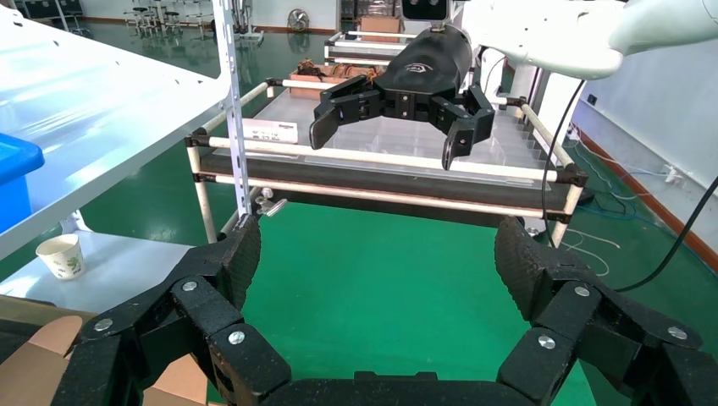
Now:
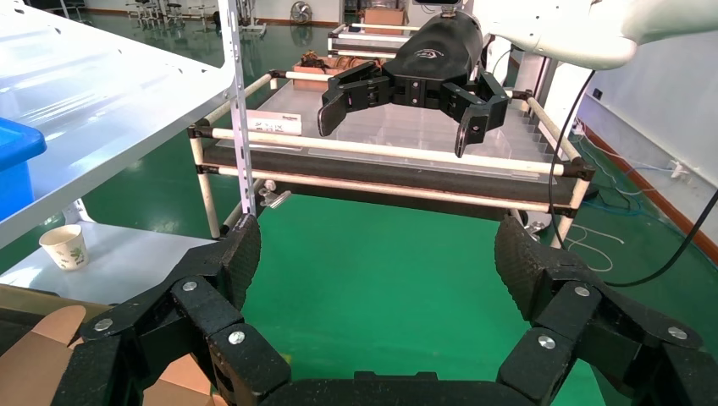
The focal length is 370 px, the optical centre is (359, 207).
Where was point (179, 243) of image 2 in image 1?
[177, 250]
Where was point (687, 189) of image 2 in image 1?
[681, 193]
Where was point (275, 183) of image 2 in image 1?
[272, 190]
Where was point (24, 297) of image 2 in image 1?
[20, 307]
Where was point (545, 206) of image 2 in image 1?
[539, 212]
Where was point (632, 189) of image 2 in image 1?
[627, 193]
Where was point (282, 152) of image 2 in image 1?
[278, 160]
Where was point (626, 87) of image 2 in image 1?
[619, 94]
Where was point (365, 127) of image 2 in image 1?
[361, 135]
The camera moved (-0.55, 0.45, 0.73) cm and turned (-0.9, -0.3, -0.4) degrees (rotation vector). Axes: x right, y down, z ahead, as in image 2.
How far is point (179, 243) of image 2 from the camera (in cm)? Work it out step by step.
Match in image 1: (177, 250)
Lens distortion: small
Without the rotation = (177, 250) rotated by (0.9, 0.3, 0.4) degrees = (179, 243)
Shift in x = 179 − 179 = 0 px, too small to triangulate
Depth ≈ 83.7 cm
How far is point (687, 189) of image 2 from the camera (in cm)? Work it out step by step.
Match in image 1: (681, 193)
Lens distortion: small
Without the rotation = (681, 193) rotated by (0.9, 0.3, 0.4) degrees = (685, 189)
Shift in x = 685 − 687 = -2 px, too small to triangulate
Depth ≈ 208.6 cm
